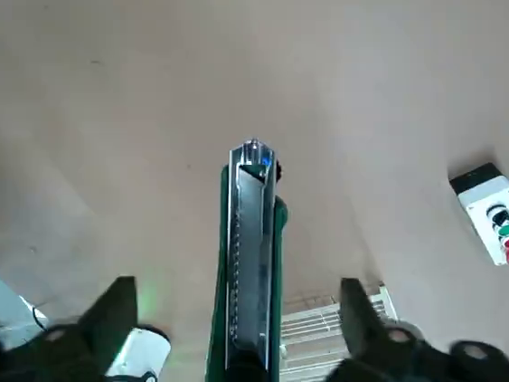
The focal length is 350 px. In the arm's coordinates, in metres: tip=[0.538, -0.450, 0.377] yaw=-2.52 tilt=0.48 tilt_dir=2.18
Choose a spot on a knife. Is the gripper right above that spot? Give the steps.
Knife: at (250, 256)
Where the gripper would land: (242, 256)
Gap right in the picture ~ 0.004 m
Gap up in the picture ~ 0.000 m
Picture right, in the arm's axes = (cos(yaw), sin(yaw)) = (cos(-2.52), sin(-2.52)) = (-0.813, -0.582)
Picture up, in the arm's axes = (-sin(yaw), cos(yaw)) = (0.582, -0.813)
Move = gap right * picture right + gap up * picture up = 0.004 * (-0.813, -0.582) + 0.000 * (0.582, -0.813) = (-0.003, -0.002) m
New position = tip + move = (0.538, -0.450) + (-0.003, -0.002) = (0.535, -0.452) m
Length of the move = sqrt((-0.003)**2 + (-0.002)**2) = 0.004 m
Lined up (within 0.02 m)? 0.004 < 0.02, so yes
